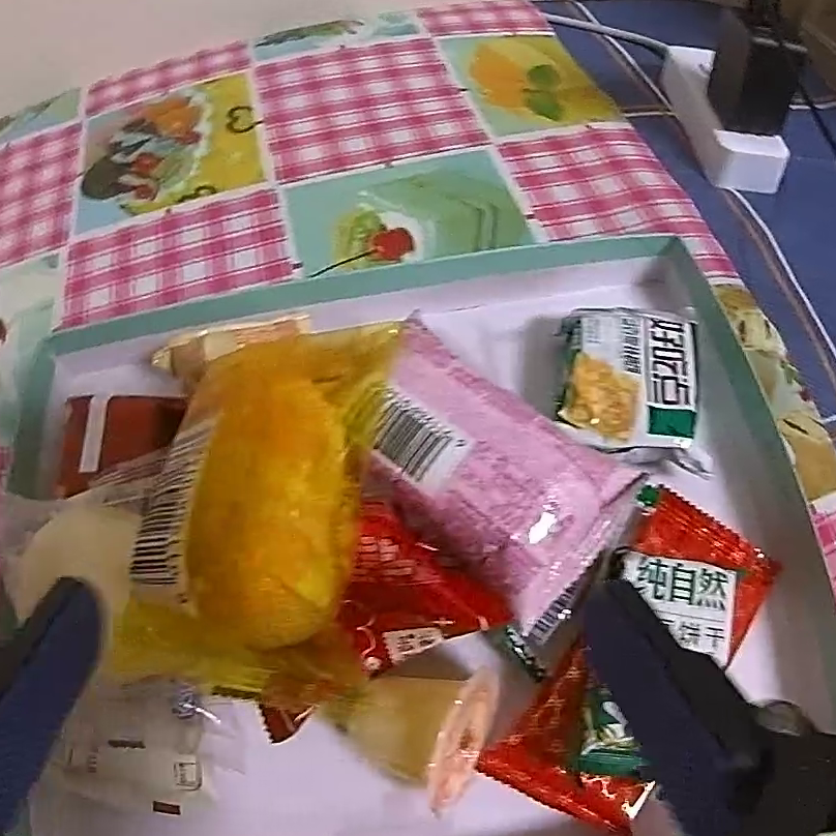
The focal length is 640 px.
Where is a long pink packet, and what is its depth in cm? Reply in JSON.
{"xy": [495, 460], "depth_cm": 17.7}
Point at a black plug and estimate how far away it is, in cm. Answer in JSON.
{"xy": [748, 109], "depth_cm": 26.6}
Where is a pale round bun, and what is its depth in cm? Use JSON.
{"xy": [65, 554], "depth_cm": 17.0}
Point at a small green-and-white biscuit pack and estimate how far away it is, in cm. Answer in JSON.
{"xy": [634, 393], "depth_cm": 21.3}
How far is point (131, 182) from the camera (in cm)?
35.4
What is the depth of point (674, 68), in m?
0.329
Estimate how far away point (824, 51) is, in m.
0.388
